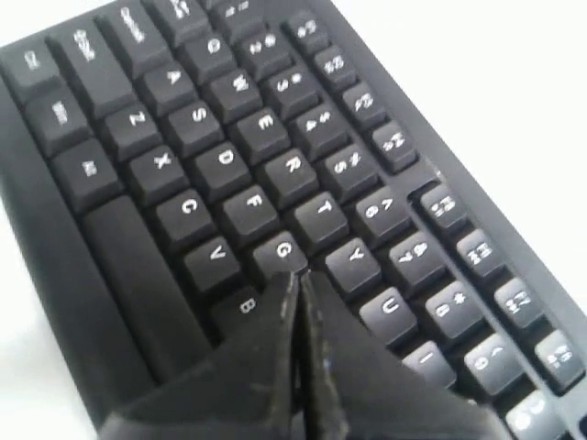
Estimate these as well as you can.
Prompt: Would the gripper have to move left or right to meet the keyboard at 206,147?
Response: Left

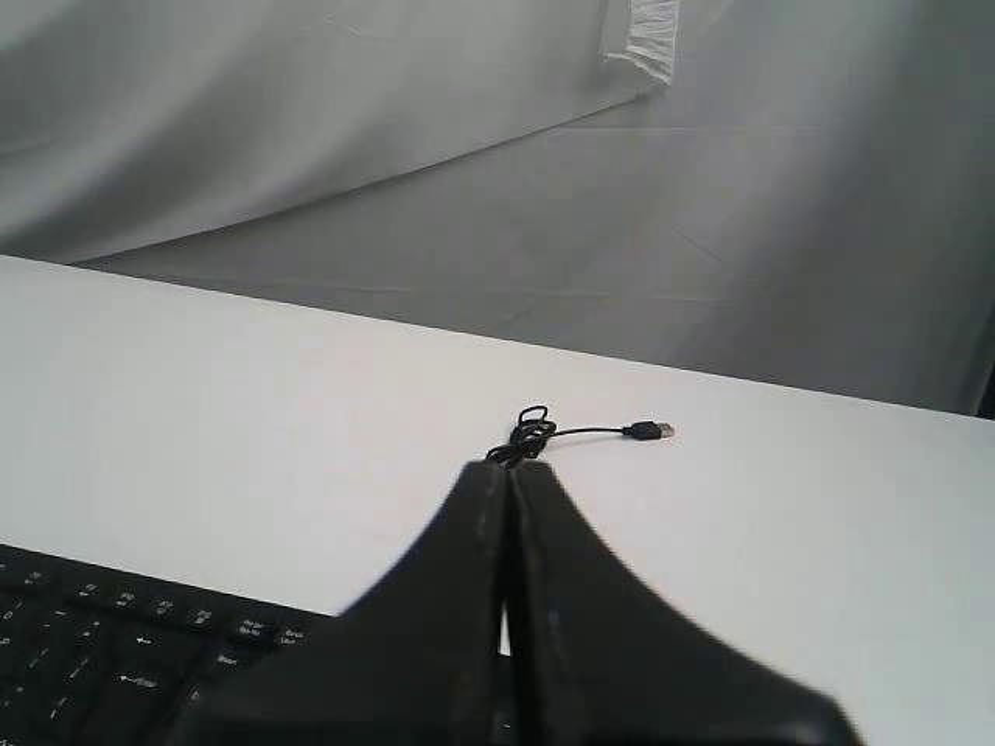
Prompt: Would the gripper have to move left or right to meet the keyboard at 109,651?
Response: Left

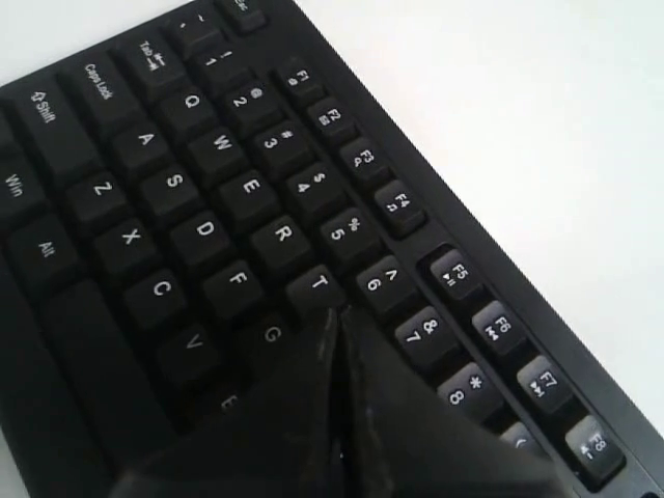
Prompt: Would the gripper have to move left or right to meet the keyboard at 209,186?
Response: Left

